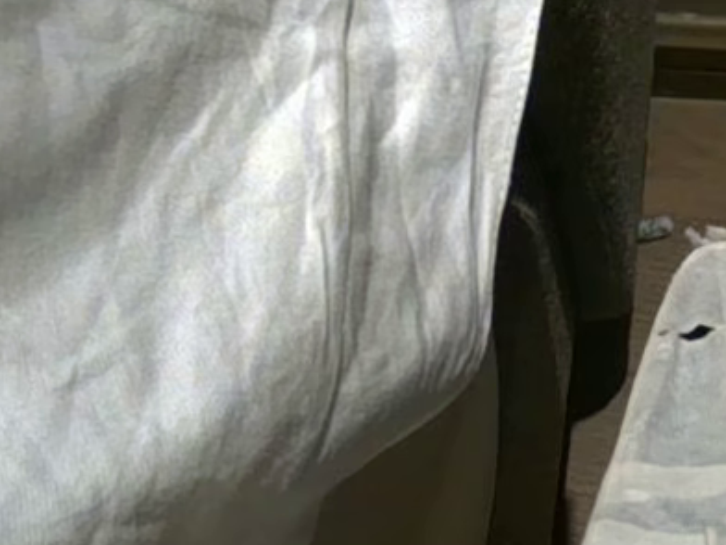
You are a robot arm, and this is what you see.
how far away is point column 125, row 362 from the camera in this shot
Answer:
181 millimeters
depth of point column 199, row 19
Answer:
202 millimeters
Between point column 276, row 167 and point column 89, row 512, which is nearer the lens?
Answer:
Point column 89, row 512
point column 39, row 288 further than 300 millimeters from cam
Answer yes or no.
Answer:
No
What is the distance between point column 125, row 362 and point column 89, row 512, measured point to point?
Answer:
22 millimeters
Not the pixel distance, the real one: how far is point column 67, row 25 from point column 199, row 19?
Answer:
24 millimeters
